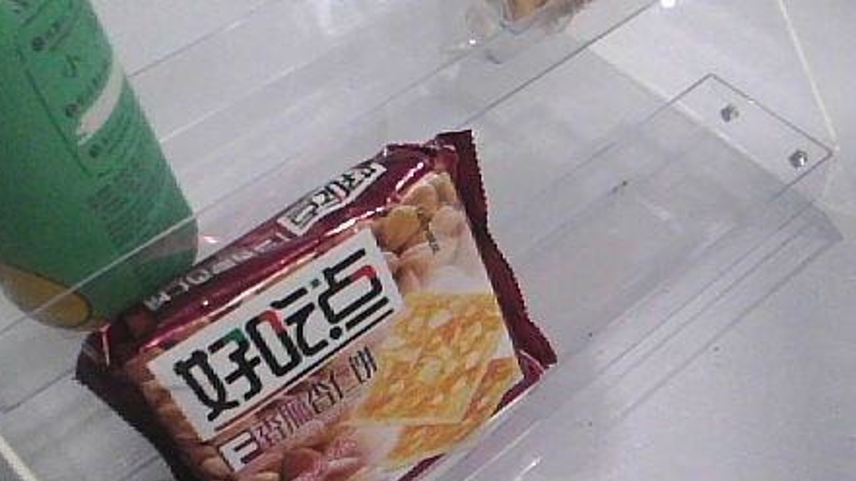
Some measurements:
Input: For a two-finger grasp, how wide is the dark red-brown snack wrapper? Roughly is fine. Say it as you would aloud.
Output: Fourteen centimetres
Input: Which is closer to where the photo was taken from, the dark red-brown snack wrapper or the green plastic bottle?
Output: The green plastic bottle
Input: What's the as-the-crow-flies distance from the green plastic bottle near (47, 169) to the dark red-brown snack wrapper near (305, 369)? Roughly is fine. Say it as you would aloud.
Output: Ten centimetres
